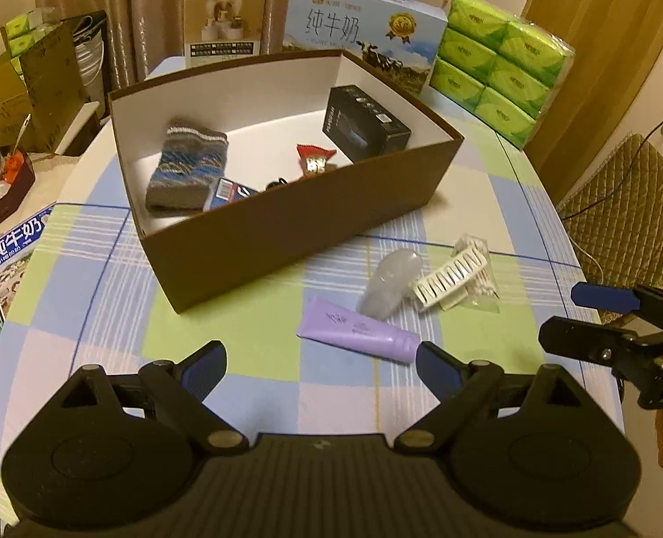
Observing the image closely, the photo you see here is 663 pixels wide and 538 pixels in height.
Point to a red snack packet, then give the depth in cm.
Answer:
(314, 158), 38.2 cm

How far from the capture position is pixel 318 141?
17.84 inches

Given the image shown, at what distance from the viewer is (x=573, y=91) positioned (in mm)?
586

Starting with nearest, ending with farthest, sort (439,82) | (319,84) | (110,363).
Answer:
(110,363)
(319,84)
(439,82)

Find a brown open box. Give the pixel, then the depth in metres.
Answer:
[295, 237], 0.298 metres

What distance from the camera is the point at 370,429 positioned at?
10.21 inches

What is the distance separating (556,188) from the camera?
0.890 meters

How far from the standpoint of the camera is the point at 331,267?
13.62 inches

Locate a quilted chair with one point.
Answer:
(628, 206)

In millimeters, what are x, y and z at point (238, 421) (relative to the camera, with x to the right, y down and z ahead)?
(-76, 127, 243)

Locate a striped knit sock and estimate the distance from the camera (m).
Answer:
[190,166], 0.353 m

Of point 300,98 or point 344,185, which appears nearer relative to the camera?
point 344,185

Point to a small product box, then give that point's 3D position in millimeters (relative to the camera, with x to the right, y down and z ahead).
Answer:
[223,26], at (-172, -394, 401)

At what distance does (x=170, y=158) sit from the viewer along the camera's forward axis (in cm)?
34.5

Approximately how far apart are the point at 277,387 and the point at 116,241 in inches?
9.40

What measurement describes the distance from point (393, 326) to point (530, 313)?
21.0 cm

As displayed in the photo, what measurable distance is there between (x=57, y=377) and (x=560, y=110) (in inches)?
43.85

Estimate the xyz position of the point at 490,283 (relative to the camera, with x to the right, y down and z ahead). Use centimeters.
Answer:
(18.8, 1.8, 35.5)

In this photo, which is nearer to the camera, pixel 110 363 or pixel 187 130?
pixel 110 363

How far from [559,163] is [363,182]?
899 millimetres

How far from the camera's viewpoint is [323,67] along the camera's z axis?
424mm

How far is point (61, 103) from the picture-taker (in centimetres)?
75.9

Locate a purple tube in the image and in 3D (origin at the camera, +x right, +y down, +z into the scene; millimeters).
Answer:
(356, 333), at (22, 57, 288)
